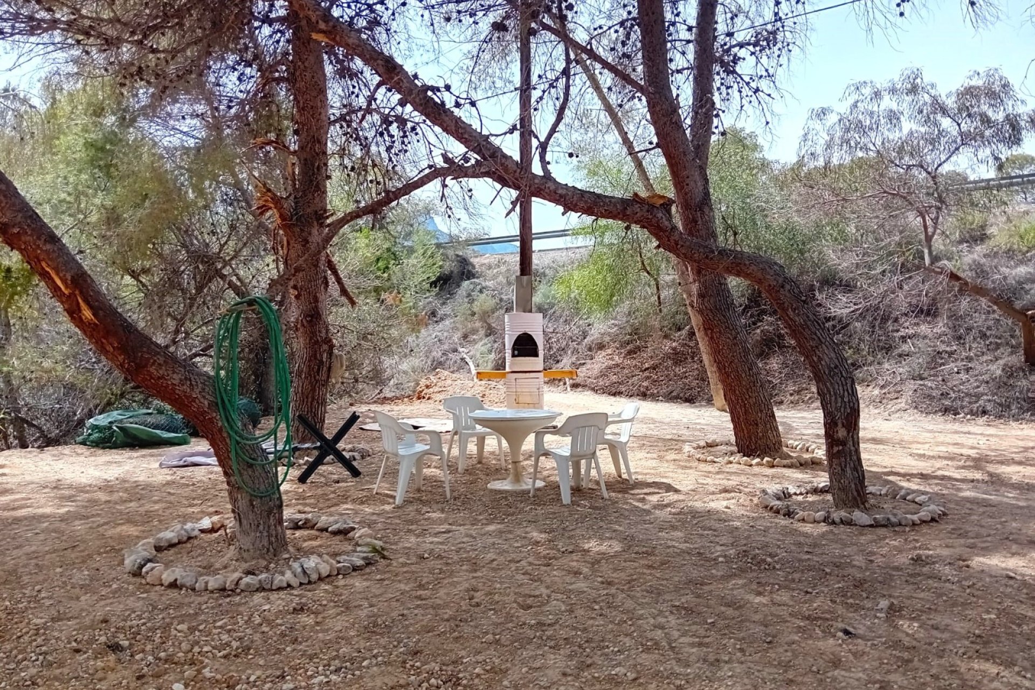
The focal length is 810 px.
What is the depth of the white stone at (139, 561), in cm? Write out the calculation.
Edges: (124, 557), (154, 557)
Physical size ≈ 14.2 cm
Apparent size = 154 − 124 = 30 px
Distance = focal length × physical size / apparent size = 810 × 14.2 / 30 = 383.4 cm
